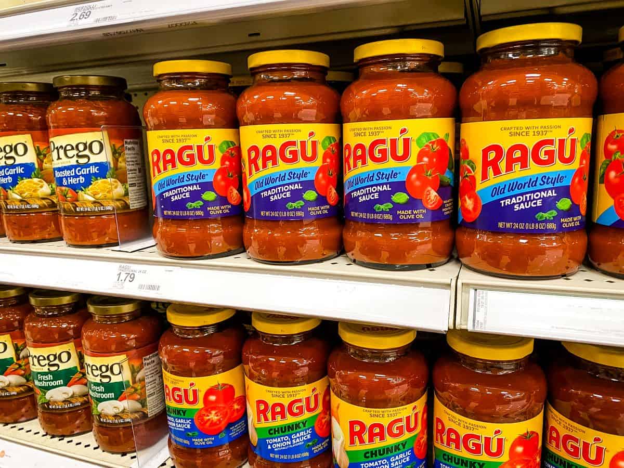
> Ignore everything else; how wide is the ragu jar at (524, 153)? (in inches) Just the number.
3
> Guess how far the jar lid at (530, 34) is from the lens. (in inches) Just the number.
17
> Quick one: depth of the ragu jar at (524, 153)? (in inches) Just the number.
17
